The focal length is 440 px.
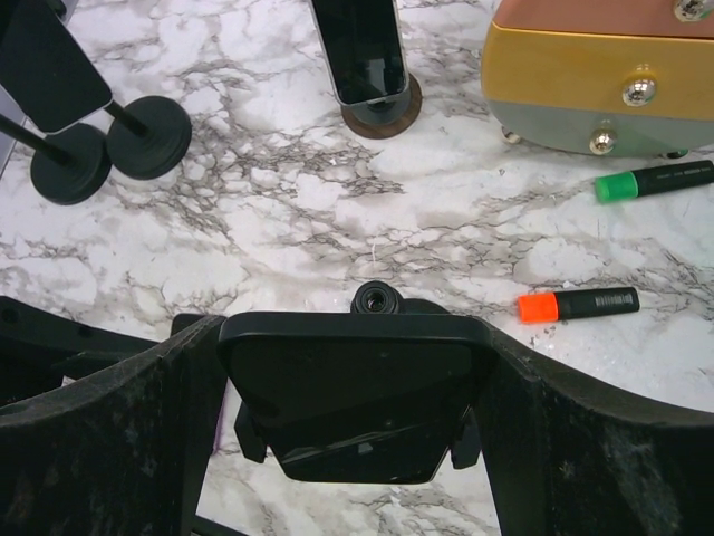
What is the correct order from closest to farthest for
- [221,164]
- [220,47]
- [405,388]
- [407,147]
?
[405,388]
[407,147]
[221,164]
[220,47]

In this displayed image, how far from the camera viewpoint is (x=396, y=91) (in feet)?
1.42

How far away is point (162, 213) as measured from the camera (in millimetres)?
528

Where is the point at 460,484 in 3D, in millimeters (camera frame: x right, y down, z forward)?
(92, 195, 399)

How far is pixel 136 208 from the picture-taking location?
537 millimetres

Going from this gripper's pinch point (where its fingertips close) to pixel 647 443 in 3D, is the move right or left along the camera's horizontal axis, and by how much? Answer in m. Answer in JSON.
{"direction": "right", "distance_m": 0.041}

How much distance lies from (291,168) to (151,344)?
0.32m

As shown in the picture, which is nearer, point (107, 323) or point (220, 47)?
point (107, 323)

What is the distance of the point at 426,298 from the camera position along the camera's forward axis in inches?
17.50

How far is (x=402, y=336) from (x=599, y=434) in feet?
0.16

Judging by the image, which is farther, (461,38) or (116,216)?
(116,216)

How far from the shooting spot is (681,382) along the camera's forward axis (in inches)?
15.17

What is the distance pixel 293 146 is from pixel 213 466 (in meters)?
0.36

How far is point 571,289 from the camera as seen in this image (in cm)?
42.1

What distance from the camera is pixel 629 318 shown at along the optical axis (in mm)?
405

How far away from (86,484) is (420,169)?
0.45 meters

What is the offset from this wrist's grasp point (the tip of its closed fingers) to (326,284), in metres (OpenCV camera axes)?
(-0.031, -0.006, 0.320)

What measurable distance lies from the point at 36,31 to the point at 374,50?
283mm

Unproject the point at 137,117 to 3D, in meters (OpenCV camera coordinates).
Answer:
(-0.281, -0.193, 0.546)

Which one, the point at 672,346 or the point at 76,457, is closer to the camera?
the point at 76,457

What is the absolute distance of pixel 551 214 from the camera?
1.446 ft

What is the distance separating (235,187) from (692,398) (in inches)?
19.97

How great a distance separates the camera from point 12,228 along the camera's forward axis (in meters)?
0.57

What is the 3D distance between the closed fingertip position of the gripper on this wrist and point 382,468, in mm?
70

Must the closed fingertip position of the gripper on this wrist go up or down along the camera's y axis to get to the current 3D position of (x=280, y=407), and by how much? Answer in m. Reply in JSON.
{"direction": "down", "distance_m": 0.022}

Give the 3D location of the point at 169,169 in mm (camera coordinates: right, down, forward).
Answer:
(-237, -126, 539)

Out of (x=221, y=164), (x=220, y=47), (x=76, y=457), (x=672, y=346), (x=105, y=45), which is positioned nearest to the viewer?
(x=76, y=457)
